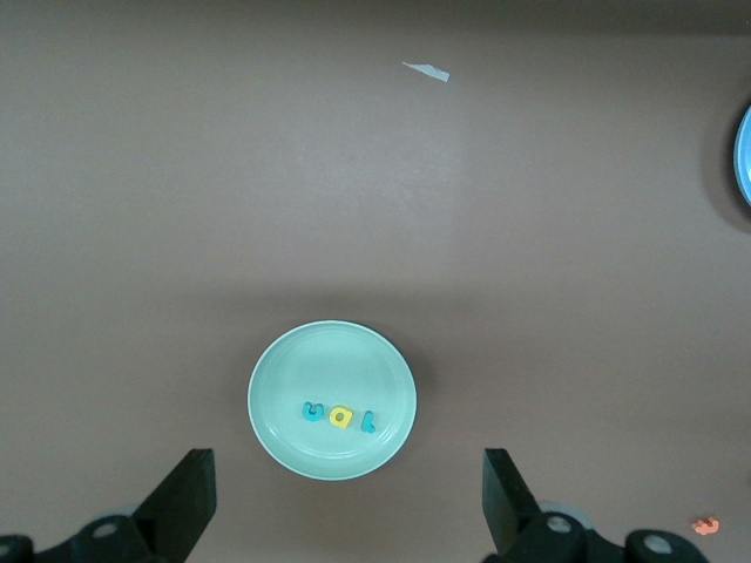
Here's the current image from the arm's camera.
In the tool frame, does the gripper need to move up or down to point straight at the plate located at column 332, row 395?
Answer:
Down.
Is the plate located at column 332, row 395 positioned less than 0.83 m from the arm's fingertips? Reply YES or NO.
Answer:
YES.
